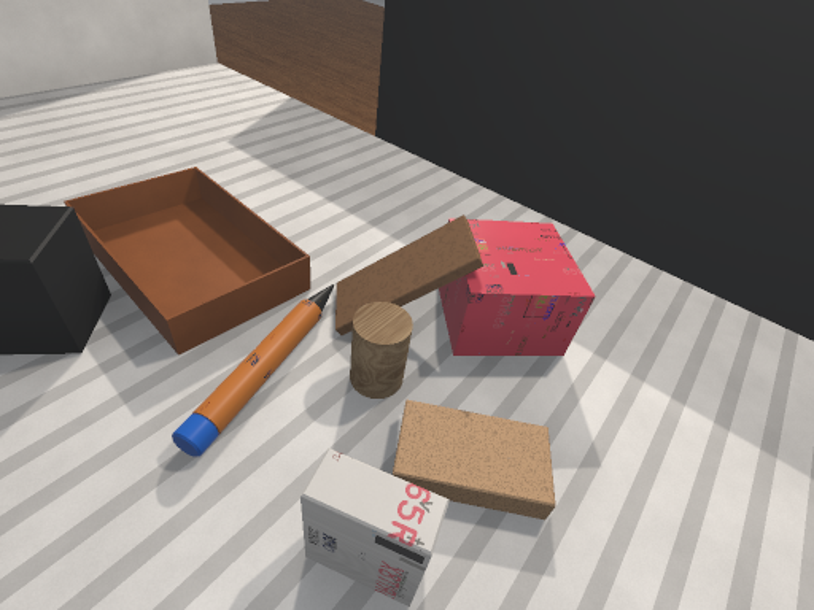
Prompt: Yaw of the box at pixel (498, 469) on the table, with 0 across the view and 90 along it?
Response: 8°

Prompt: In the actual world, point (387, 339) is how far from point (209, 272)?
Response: 14.8 cm

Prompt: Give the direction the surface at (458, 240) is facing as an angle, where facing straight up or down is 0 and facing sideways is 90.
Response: 37°

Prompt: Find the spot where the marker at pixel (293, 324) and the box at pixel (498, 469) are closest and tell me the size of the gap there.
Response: 7.0 cm

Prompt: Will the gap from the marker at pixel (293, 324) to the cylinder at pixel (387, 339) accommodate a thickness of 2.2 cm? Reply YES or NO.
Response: YES

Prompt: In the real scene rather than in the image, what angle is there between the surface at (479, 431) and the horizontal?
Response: 0°

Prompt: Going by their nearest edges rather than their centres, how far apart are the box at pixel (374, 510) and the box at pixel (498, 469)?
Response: 2.1 cm

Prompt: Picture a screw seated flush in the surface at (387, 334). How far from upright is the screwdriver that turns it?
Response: 0°

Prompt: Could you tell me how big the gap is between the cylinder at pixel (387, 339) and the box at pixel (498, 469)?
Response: 1.4 cm

